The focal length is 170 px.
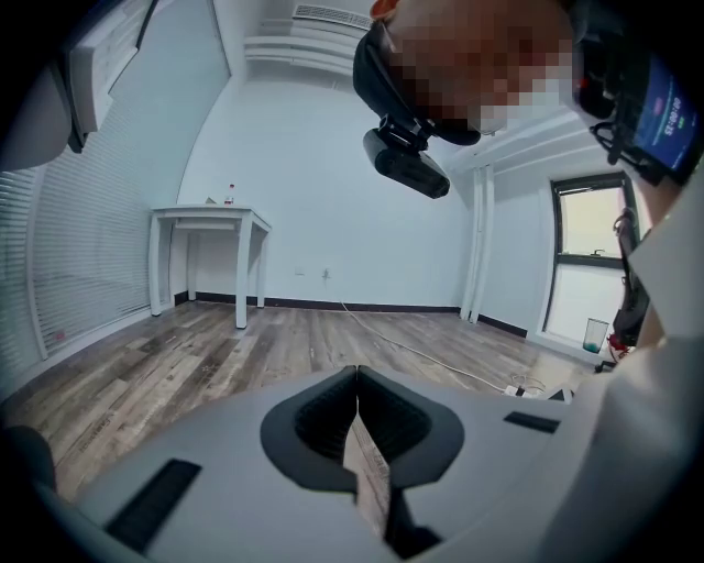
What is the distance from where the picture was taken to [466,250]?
2.10m

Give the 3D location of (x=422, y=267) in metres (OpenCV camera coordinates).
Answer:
(0.813, -0.181, 1.909)

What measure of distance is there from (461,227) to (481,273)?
28.97 inches

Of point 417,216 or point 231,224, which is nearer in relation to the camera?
point 231,224

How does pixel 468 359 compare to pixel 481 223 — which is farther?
pixel 481 223

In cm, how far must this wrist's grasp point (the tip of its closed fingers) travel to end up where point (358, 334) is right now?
107.1

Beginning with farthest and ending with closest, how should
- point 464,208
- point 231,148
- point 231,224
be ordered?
1. point 464,208
2. point 231,148
3. point 231,224

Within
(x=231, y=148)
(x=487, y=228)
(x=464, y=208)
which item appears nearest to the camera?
(x=231, y=148)

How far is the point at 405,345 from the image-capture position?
1.03 m

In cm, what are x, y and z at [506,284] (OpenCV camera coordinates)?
(174.4, 1.7, 152.3)

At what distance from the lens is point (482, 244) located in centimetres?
170.4

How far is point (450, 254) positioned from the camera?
2009mm

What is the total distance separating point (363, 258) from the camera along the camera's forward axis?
169.5cm

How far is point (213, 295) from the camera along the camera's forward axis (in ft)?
4.29

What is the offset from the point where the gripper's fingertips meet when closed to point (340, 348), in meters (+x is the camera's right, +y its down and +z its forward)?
(-0.094, 0.323, 0.803)

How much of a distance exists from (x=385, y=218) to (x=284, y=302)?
53.52 inches

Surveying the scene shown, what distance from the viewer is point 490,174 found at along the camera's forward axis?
1.50m

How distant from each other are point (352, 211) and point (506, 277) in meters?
1.90

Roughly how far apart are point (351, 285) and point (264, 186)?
1298 mm

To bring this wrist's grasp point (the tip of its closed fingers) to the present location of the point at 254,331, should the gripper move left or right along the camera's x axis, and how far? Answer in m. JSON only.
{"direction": "left", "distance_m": 0.638}

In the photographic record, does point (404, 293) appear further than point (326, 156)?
Yes

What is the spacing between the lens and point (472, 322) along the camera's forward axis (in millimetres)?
1740

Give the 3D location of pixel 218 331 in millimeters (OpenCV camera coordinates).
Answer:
(-828, 295, 812)

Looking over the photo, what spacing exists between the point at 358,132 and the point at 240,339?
7.236ft

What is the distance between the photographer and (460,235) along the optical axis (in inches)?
79.79

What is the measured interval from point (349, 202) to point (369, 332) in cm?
124.7

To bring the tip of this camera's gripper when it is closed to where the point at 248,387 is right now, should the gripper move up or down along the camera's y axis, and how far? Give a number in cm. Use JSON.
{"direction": "down", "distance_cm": 32.4}
